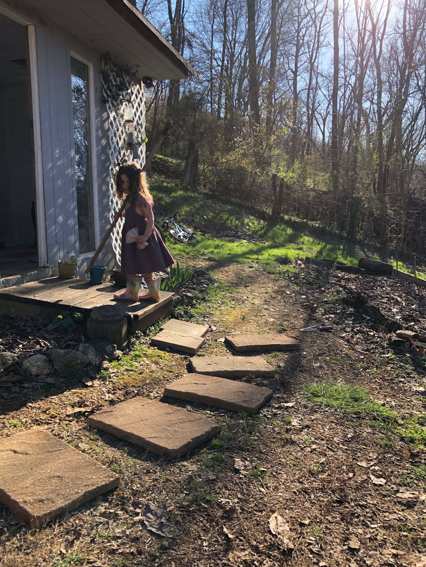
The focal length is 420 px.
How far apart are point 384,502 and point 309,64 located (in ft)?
88.8

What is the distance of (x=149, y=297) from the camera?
4.85m

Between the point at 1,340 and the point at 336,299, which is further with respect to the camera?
the point at 336,299

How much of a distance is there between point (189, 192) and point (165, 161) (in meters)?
2.64

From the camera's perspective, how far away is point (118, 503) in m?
2.13

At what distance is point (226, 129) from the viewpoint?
1782cm

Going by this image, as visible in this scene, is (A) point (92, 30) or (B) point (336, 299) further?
(B) point (336, 299)

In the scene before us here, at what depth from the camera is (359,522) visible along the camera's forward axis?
83.6 inches

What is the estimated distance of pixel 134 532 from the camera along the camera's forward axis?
1944mm

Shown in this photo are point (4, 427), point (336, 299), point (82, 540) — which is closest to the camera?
point (82, 540)

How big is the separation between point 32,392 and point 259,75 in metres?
19.3

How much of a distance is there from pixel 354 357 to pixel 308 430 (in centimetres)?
179

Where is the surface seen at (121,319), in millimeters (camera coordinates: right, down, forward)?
(-871, 343, 3976)

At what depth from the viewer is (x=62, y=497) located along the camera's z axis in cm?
202

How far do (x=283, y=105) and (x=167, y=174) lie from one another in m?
5.81

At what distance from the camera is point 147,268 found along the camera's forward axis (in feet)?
15.0

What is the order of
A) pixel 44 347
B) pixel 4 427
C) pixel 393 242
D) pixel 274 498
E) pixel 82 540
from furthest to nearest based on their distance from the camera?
pixel 393 242 → pixel 44 347 → pixel 4 427 → pixel 274 498 → pixel 82 540

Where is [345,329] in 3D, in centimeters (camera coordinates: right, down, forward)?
(172, 60, 544)

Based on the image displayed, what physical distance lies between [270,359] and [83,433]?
7.13 feet

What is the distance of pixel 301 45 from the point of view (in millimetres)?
24134

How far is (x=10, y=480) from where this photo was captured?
6.89ft

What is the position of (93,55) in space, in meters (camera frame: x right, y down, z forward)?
(-1.70, -3.25, 5.96)

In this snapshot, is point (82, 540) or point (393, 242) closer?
point (82, 540)
